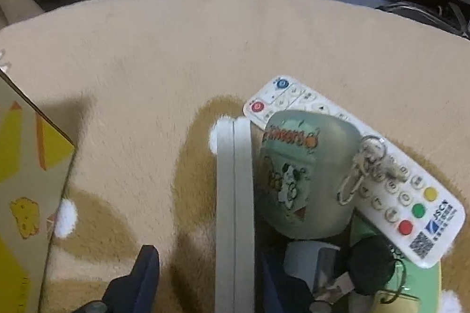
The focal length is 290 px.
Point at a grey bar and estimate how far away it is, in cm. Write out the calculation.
Location: (233, 244)
Edge pixels: (215, 241), (255, 241)
Size in pixels = 255 − 215 = 40 px
Physical size ≈ 1.6 cm
Distance = focal length × physical size ÷ size in pixels = 290 × 1.6 ÷ 40 = 11.6 cm
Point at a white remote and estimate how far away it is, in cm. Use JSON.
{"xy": [397, 192], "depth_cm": 12.2}
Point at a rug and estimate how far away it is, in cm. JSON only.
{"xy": [161, 65], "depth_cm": 22.1}
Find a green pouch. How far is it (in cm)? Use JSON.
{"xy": [303, 178], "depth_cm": 11.1}
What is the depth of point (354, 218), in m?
0.139
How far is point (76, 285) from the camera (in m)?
0.158
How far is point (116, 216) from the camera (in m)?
0.172
